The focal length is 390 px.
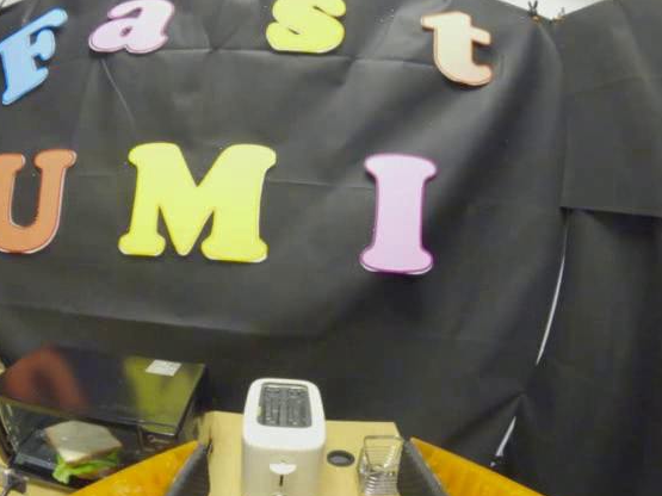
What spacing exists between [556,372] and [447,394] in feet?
0.98

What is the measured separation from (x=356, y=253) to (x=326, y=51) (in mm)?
571

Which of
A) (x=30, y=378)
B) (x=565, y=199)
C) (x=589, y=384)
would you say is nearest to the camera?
(x=30, y=378)

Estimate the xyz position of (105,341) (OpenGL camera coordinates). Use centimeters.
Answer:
(-54.0, -24.1, -77.8)

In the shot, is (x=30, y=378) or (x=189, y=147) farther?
(x=189, y=147)

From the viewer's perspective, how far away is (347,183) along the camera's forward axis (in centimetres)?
84.7

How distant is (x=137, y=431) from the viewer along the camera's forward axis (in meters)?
0.38

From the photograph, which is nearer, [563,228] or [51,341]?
[51,341]

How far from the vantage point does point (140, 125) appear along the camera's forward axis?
785 millimetres

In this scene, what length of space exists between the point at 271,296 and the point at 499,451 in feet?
2.81

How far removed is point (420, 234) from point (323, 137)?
0.33 m

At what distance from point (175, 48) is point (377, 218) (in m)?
0.70

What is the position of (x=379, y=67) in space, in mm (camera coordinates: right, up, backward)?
(129, 508, -838)

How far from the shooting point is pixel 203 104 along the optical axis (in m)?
0.81

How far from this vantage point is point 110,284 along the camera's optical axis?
782 mm

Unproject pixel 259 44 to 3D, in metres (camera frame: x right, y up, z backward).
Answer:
(-0.157, 0.580, -0.809)

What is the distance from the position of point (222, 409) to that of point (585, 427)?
887 millimetres

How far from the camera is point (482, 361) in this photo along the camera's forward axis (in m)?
0.88

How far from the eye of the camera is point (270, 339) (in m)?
0.83

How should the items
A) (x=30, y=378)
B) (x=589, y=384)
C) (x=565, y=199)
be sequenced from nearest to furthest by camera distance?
1. (x=30, y=378)
2. (x=589, y=384)
3. (x=565, y=199)

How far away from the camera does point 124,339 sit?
2.577ft

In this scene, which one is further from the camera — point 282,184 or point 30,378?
point 282,184

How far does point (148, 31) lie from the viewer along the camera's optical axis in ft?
2.48
